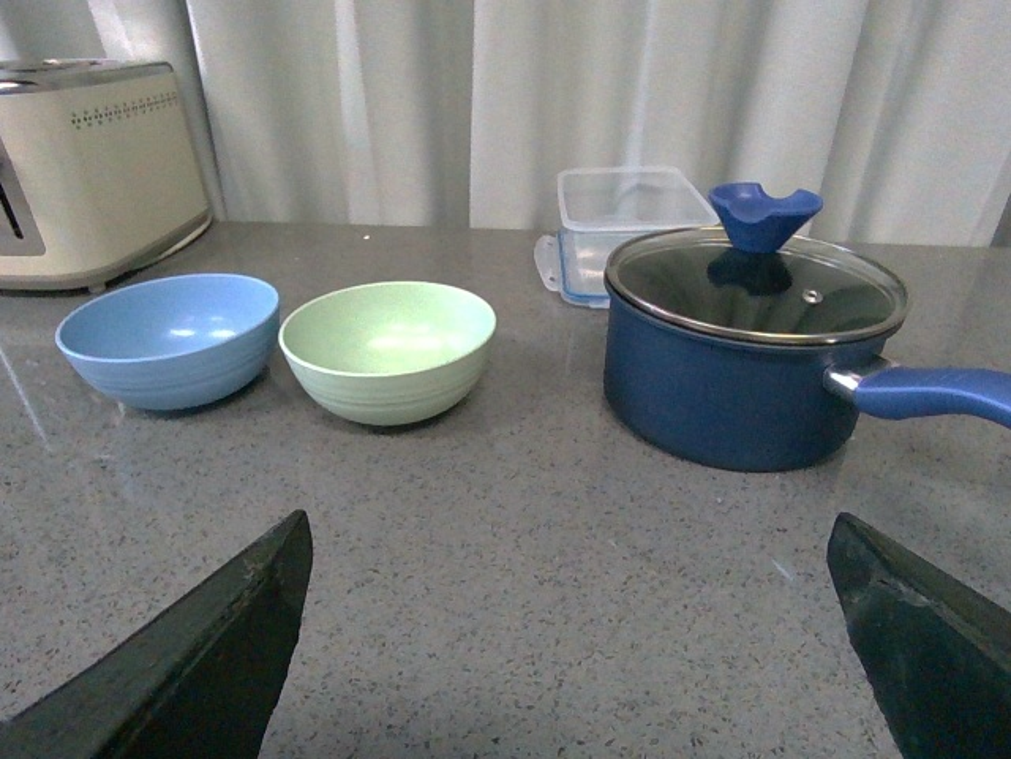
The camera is 22cm above the table.
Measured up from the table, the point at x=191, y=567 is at 0cm.
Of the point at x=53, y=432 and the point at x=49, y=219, the point at x=53, y=432 is lower.
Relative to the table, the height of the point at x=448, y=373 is 4cm.
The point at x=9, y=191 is 10cm above the table.
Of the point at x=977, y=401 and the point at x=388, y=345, the point at x=388, y=345 is lower.
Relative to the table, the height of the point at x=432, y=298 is 5cm.
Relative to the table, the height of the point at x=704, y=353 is 7cm.
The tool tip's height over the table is 15cm.
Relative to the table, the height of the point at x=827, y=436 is 2cm.
